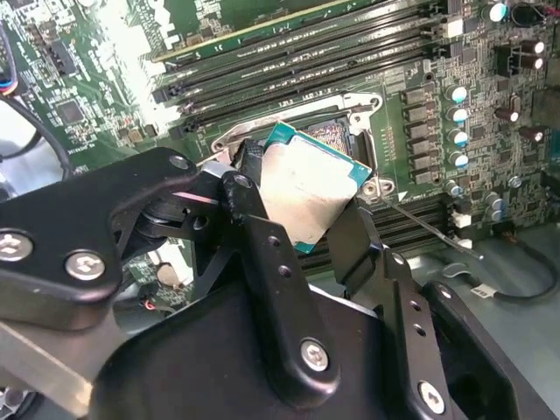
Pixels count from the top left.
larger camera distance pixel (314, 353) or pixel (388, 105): Pixel (388, 105)
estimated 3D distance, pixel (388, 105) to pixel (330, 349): 16.8 cm
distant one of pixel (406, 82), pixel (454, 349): Pixel (406, 82)
